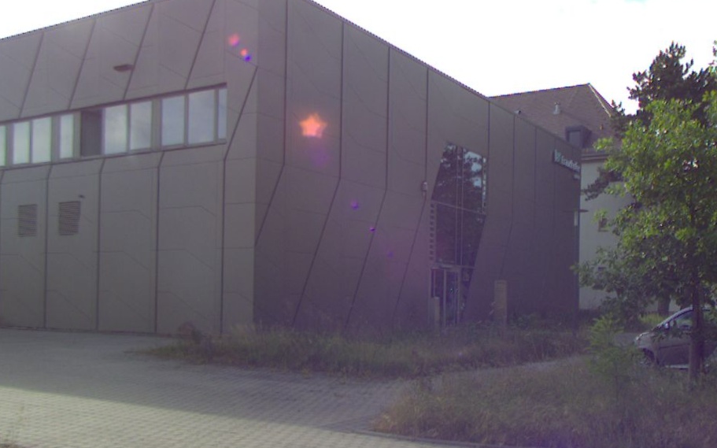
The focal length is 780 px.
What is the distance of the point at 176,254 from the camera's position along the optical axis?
23.7 metres

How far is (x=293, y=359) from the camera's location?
51.0 feet

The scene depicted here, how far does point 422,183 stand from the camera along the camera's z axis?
2964 centimetres

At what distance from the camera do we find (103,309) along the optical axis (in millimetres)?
25314

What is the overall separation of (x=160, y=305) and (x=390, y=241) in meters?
8.16

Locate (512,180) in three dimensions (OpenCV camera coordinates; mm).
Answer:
(7300, -1955, 36632)

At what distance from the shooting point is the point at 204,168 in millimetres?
23305

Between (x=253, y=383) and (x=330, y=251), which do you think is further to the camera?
(x=330, y=251)

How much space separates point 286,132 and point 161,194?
4.26 m

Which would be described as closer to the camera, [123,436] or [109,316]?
[123,436]

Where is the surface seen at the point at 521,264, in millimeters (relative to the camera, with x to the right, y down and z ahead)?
(7912, 1881, 37289)

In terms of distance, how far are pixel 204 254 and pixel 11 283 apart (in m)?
9.48

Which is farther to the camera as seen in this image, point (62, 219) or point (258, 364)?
point (62, 219)

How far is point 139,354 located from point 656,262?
1099 centimetres

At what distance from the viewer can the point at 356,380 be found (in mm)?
13377

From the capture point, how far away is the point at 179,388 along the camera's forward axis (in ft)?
39.6

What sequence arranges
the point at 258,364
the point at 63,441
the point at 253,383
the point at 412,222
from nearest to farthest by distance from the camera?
1. the point at 63,441
2. the point at 253,383
3. the point at 258,364
4. the point at 412,222

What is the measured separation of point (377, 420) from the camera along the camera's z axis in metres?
8.78

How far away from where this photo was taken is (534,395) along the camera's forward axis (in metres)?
9.22

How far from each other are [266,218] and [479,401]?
14.5m

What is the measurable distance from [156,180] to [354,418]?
16.4m

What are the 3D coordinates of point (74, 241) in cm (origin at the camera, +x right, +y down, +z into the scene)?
(-916, 58, 2628)

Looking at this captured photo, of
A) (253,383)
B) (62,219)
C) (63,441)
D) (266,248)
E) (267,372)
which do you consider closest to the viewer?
(63,441)
